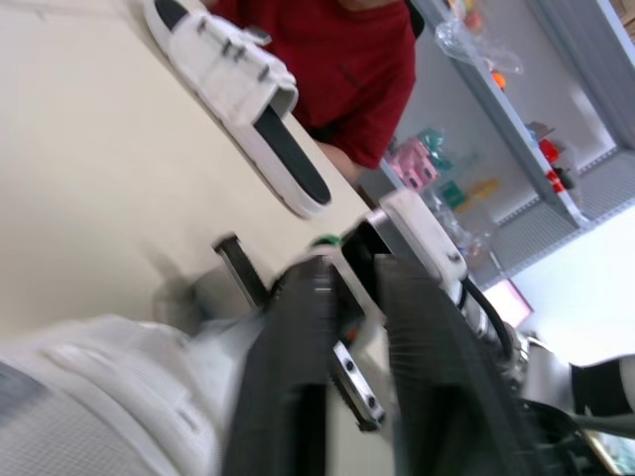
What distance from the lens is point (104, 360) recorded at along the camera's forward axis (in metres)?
0.104

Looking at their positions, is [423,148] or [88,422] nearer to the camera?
[88,422]

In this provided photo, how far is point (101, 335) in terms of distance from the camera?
0.116m

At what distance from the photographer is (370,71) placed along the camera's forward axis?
823 mm

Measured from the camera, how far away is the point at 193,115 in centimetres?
34.8

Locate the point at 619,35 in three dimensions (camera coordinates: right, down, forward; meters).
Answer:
(0.897, -0.609, 1.147)

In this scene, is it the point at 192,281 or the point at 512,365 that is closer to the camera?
the point at 192,281

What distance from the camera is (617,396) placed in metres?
0.293

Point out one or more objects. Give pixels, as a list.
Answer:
- grey shelves [496, 149]

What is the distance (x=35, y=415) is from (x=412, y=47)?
2.993ft

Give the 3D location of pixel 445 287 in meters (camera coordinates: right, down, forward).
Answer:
(0.052, 0.019, 0.159)

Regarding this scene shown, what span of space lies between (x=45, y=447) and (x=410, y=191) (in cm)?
15.0

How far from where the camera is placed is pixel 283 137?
0.426m

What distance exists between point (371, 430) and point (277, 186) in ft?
0.867

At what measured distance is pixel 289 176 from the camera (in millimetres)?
393

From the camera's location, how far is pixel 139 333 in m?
0.123

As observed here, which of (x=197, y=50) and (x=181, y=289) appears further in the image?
(x=197, y=50)

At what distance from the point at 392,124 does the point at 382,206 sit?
29.96 inches
